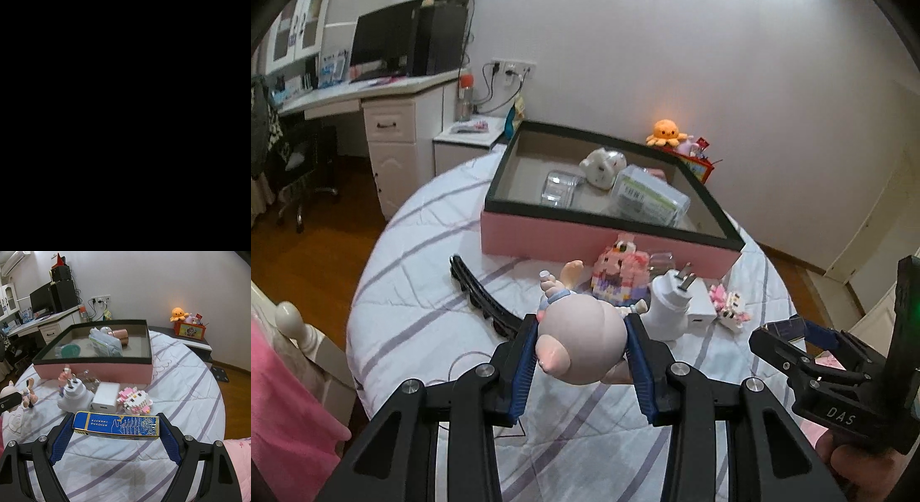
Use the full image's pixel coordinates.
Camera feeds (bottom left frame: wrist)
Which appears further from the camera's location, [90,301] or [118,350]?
[90,301]

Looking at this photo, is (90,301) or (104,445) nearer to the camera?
(104,445)

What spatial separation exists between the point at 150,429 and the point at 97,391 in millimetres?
128

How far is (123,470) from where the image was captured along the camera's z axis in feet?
0.38

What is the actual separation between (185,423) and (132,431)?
0.12 meters

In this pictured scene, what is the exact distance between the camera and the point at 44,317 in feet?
3.45

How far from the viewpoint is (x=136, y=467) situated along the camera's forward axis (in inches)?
4.70

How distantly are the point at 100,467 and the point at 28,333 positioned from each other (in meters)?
1.59

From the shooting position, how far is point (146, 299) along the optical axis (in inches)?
43.65

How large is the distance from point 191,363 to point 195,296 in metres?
1.24

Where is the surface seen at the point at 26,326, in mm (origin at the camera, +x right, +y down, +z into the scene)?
(-1283, -707, 1063)

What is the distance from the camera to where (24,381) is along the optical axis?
0.25m

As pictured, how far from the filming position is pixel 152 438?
0.300 feet

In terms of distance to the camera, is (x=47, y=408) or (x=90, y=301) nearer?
(x=47, y=408)

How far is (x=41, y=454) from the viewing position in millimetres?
46

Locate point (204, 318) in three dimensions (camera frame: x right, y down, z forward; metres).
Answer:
(0.934, -0.690, 1.050)

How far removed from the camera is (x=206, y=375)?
0.23 m
